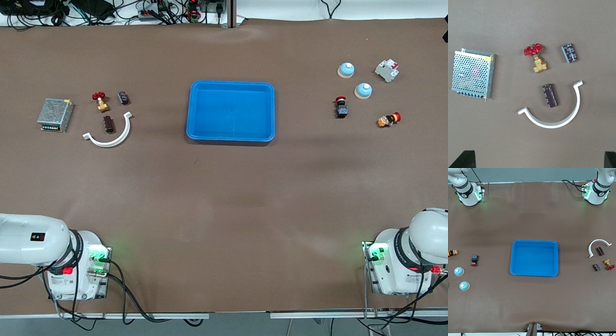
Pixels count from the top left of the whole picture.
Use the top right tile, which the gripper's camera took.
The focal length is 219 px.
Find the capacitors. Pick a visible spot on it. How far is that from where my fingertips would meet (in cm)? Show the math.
Where the fingertips would meet: pixel (539, 163), depth: about 16.4 cm
Capacitors: pixel (550, 95), depth: about 60.0 cm
Ahead = object depth - fingertip depth = 60.0 - 16.4 = 43.6 cm
Right of the fingertips: about 0.2 cm
Down from the fingertips: about -2.3 cm
Distance = sqrt(ahead^2 + right^2 + down^2) = sqrt(43.6^2 + 0.2^2 + (-2.3)^2) = 43.7 cm
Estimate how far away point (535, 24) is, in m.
0.594
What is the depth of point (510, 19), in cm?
59.5
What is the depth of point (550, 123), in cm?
63.4
